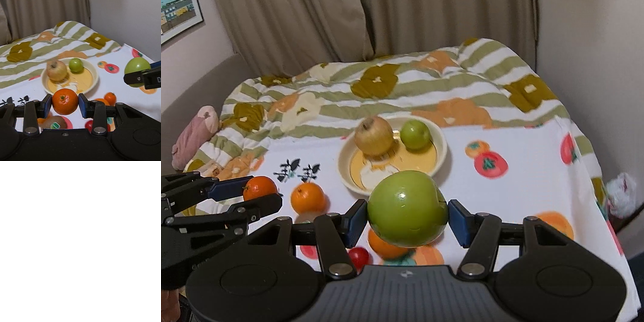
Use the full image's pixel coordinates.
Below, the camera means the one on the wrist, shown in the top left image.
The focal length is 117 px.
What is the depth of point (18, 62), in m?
0.912
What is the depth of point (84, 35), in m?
1.087
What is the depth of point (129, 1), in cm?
76.5
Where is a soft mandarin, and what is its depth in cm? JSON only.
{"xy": [64, 103], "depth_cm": 13.5}
